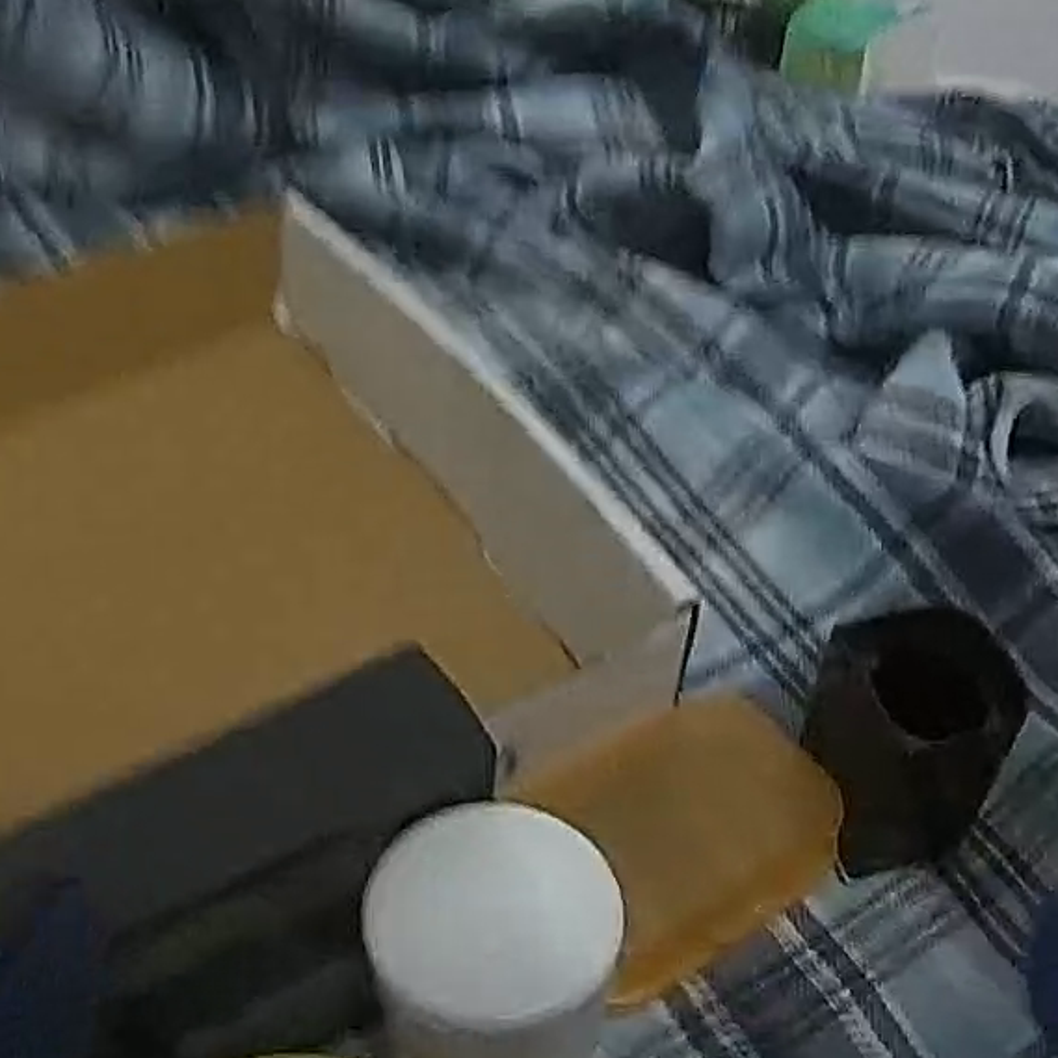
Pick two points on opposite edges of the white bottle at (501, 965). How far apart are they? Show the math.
Physical size ~ 3.1 cm
Edge pixels: (362, 925), (605, 996)
Size in pixels = sqrt((605 - 362)**2 + (996 - 925)**2) = 253 px
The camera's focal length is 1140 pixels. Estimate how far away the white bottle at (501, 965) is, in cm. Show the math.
Distance = focal length * physical size / size in pixels = 1140 * 3.1 / 253 = 14.0 cm
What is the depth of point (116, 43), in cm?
29.7
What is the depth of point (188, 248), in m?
0.299
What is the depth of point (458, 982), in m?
0.130
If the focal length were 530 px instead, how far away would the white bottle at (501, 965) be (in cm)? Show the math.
Distance = focal length * physical size / size in pixels = 530 * 3.1 / 253 = 6.5 cm
